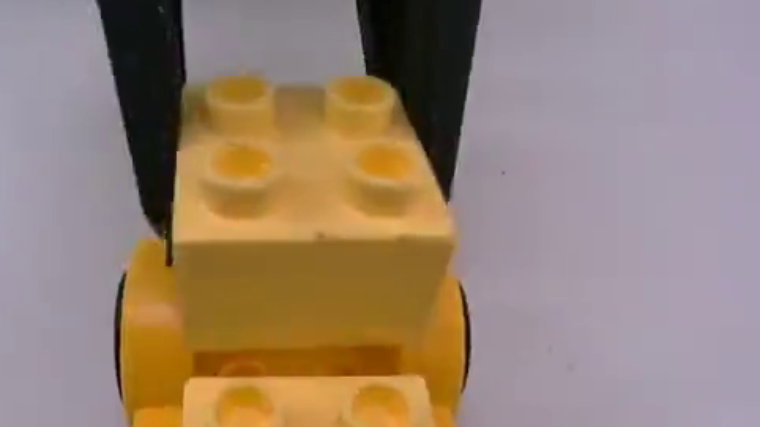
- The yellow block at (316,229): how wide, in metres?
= 0.033
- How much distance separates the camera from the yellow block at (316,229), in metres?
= 0.071
